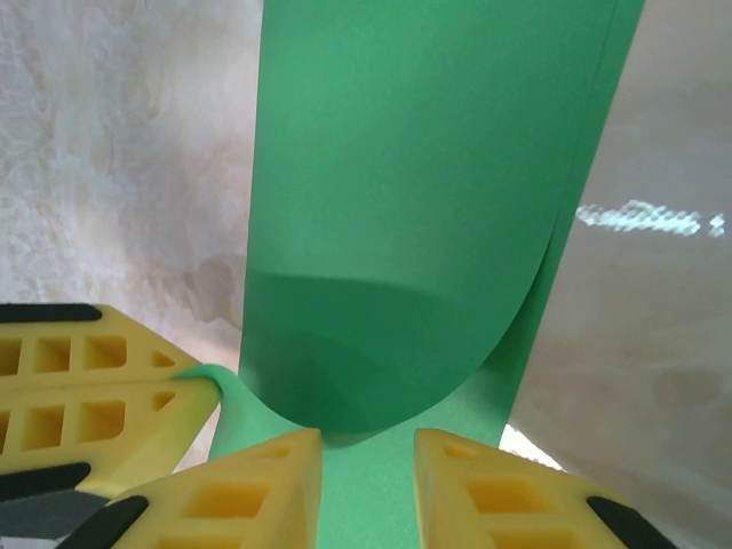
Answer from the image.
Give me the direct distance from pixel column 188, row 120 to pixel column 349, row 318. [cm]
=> approximately 10.0 cm
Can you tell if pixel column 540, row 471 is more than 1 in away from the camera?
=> yes
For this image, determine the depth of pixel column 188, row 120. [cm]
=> approximately 16.4 cm
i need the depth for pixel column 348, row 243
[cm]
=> approximately 12.1 cm
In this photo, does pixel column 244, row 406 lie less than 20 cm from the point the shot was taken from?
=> yes
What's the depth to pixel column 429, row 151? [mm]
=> approximately 100 mm
